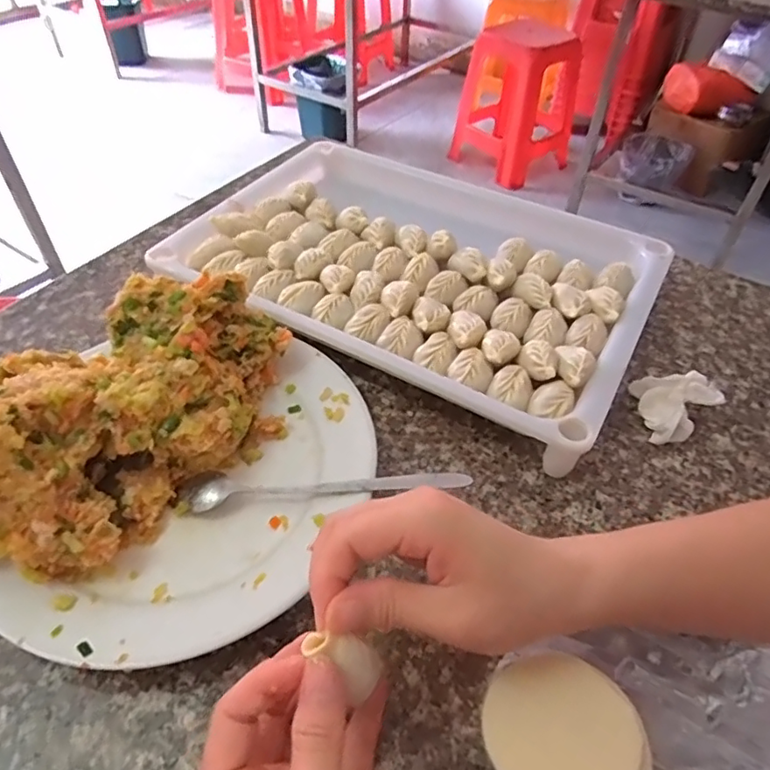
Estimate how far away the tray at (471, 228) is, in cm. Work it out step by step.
Edge pixels: (178, 230), (593, 446)
Real size parallel to the image plane ≈ 41.1 cm
Size in pixels = √((593 − 178)² + (446 − 230)²) = 468 px
Focal length ≈ 580 px
Distance = focal length × real size / size in pixels = 580 × 41.1 / 468 = 50.9 cm
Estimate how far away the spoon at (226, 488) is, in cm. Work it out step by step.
Edge pixels: (182, 490), (466, 486)
Real size parallel to the image plane ≈ 17.6 cm
Size in pixels = √((466 − 182)² + (490 − 486)²) = 284 px
Distance = focal length × real size / size in pixels = 580 × 17.6 / 284 = 35.9 cm
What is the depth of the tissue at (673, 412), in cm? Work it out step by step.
Edge pixels: (644, 424), (722, 393)
Real size parallel to the image plane ≈ 6.2 cm
Size in pixels = √((722 − 644)² + (424 − 393)²) = 84 px
Distance = focal length × real size / size in pixels = 580 × 6.2 / 84 = 42.8 cm
